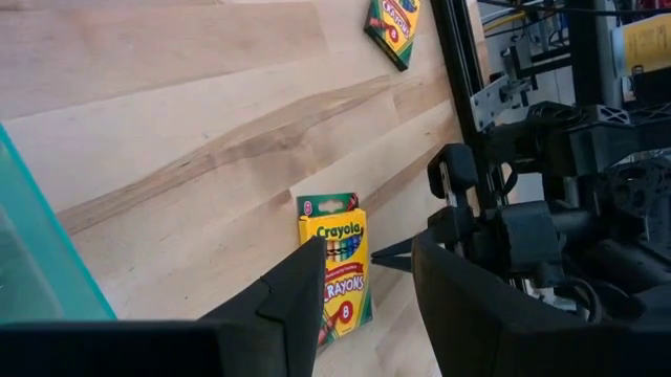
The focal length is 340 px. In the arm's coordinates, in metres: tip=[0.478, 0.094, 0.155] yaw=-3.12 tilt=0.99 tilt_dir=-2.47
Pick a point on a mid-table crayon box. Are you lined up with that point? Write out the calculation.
Mid-table crayon box: at (362, 263)
Where the gripper would land if it went straight down: (178, 252)
Error right in the picture ≈ 0.152 m
Error up in the picture ≈ -0.008 m
Picture right, in the arm's axes = (cos(yaw), sin(yaw)) = (cos(-3.12), sin(-3.12)) = (-1.000, -0.022)
Picture up, in the arm's axes = (-sin(yaw), cos(yaw)) = (0.022, -1.000)
Move = error right * picture right + error up * picture up = 0.152 * (-1.000, -0.022) + (-0.008) * (0.022, -1.000) = (-0.152, 0.005) m
Goal = tip + move = (0.478, 0.094) + (-0.152, 0.005) = (0.326, 0.099) m
Distance to move = sqrt((-0.152)^2 + 0.005^2) = 0.152 m
Lined up (within 0.02 m)? 0.152 >= 0.02, so no
